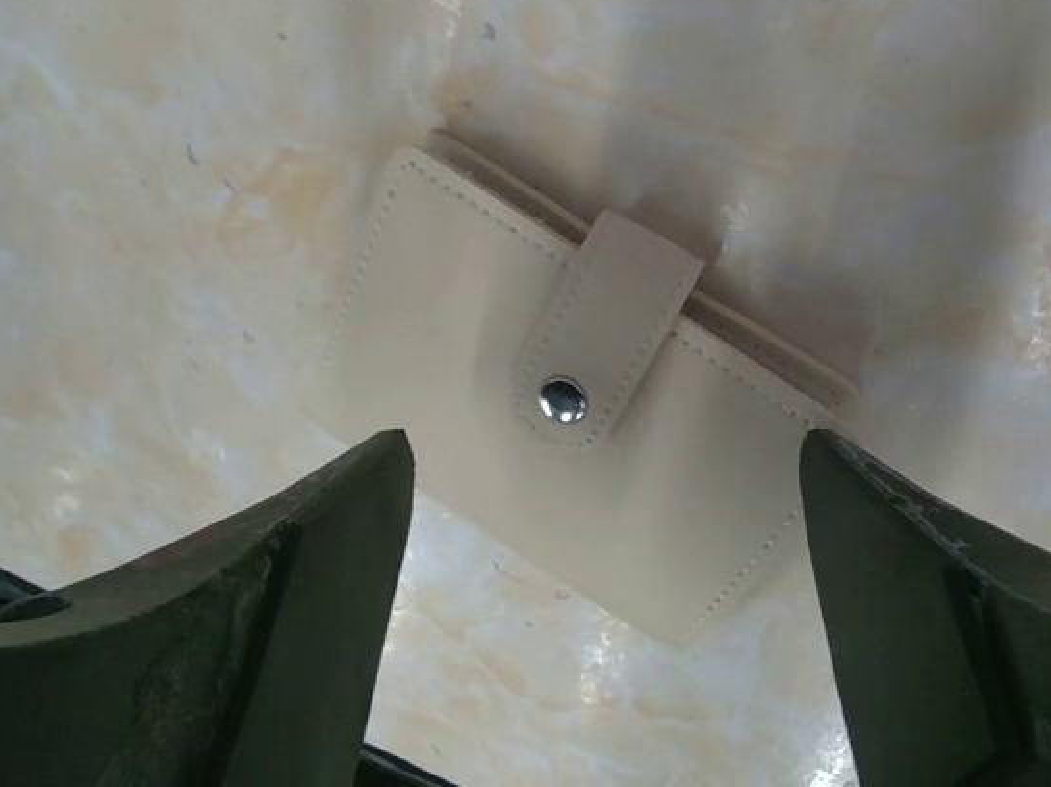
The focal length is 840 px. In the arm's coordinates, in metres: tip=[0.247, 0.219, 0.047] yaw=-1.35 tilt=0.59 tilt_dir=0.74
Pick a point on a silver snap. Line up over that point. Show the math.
Silver snap: at (563, 401)
Going straight down, the gripper lands at: (641, 395)
Error right in the picture ≈ -0.016 m
Error up in the picture ≈ -0.004 m
Picture right, in the arm's axes = (cos(yaw), sin(yaw)) = (cos(-1.35), sin(-1.35)) = (0.219, -0.976)
Picture up, in the arm's axes = (-sin(yaw), cos(yaw)) = (0.976, 0.219)
Move = error right · picture right + error up · picture up = -0.016 · (0.219, -0.976) + (-0.004) · (0.976, 0.219) = (-0.007, 0.015) m
Target = tip + move = (0.247, 0.219) + (-0.007, 0.015) = (0.240, 0.234) m
Length of the move = √((-0.007)² + 0.015²) = 0.017 m
Lined up before the move (within 0.02 m)? 0.017 < 0.02, so yes
